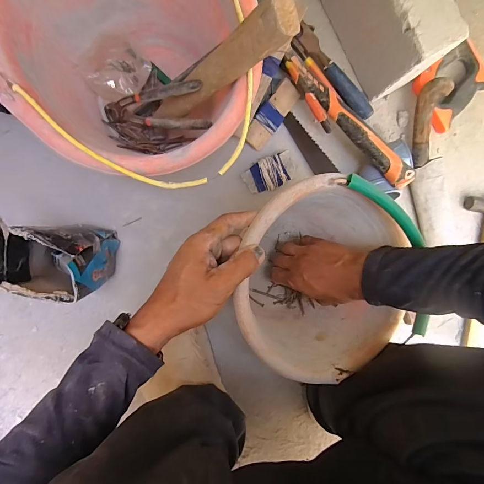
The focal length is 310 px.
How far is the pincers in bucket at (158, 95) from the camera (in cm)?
43.1
